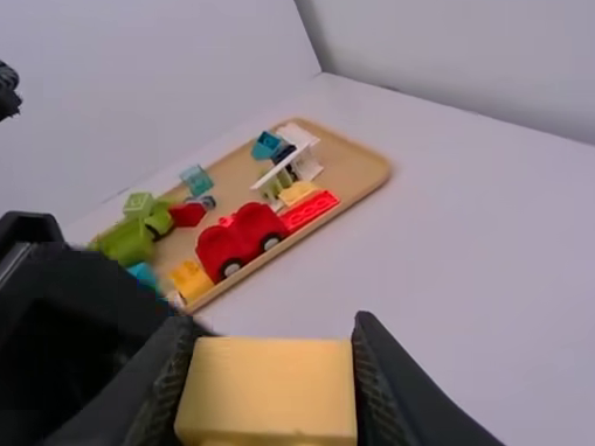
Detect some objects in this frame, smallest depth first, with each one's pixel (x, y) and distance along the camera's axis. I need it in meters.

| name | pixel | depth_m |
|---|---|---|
| red toy car | [255, 229] | 0.484 |
| red toy brick | [310, 209] | 0.497 |
| wooden tray | [352, 171] | 0.551 |
| white toy piece | [306, 166] | 0.567 |
| red toy brick | [184, 215] | 0.583 |
| green toy block | [137, 204] | 0.590 |
| teal toy block | [267, 144] | 0.653 |
| teal toy block | [198, 181] | 0.656 |

